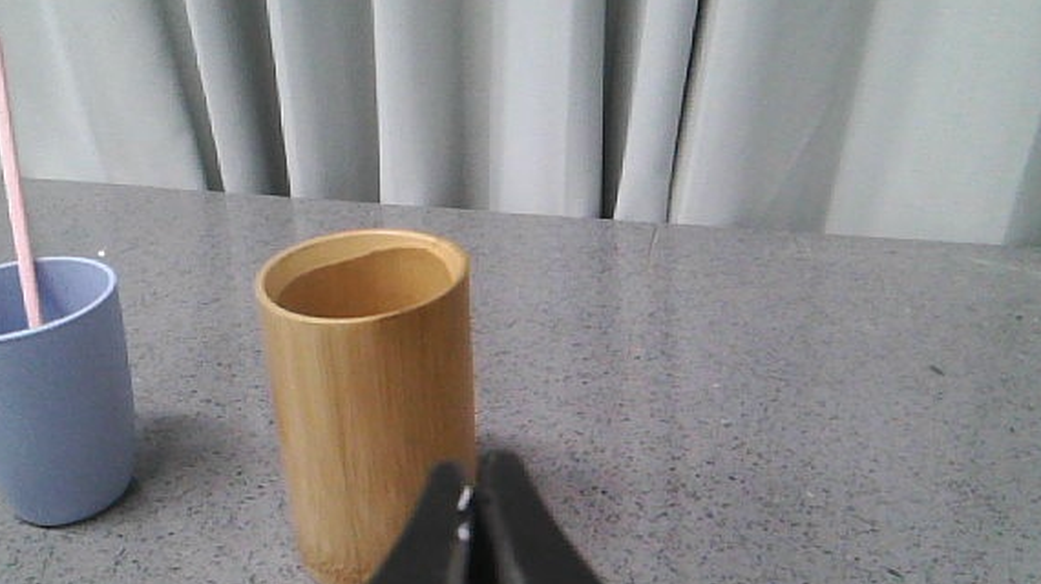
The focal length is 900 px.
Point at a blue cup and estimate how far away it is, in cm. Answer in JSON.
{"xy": [42, 396], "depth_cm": 36.7}
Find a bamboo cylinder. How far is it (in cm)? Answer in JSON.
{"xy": [375, 451], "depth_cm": 32.5}
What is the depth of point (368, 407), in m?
0.316
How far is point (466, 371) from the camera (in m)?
0.342
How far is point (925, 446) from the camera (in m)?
0.441
